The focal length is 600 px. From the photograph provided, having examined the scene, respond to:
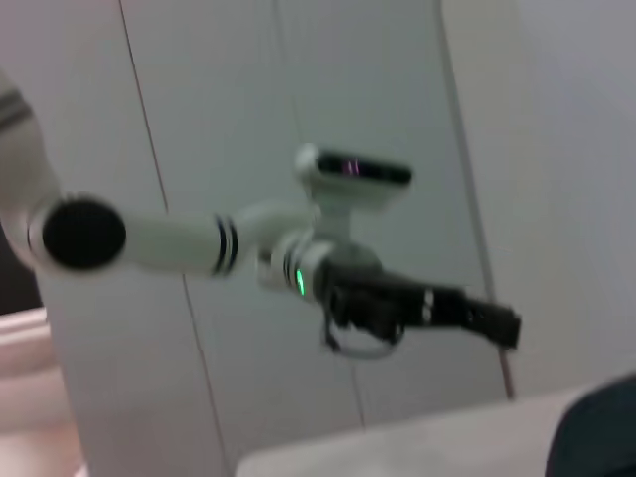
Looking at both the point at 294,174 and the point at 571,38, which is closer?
the point at 571,38

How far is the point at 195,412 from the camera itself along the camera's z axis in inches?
57.93

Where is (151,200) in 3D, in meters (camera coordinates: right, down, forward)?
(-0.402, -0.095, 1.399)

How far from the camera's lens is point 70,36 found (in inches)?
53.08

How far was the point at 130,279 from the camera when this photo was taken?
1.433 meters

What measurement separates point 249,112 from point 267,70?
102mm

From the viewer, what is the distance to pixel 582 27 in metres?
0.774

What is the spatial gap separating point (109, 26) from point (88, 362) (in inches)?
30.98

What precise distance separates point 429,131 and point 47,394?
333.7cm

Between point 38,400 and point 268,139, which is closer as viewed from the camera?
point 268,139

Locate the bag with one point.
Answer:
(601, 437)

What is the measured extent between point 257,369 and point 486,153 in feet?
2.366

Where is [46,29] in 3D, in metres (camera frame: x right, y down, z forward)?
(-0.617, -0.469, 1.345)

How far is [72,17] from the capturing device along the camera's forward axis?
134.1 centimetres

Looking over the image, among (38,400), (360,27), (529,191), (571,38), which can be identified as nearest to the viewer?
(571,38)

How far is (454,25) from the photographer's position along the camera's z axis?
4.046 ft

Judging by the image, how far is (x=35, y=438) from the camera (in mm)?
3299

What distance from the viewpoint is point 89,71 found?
1361 mm
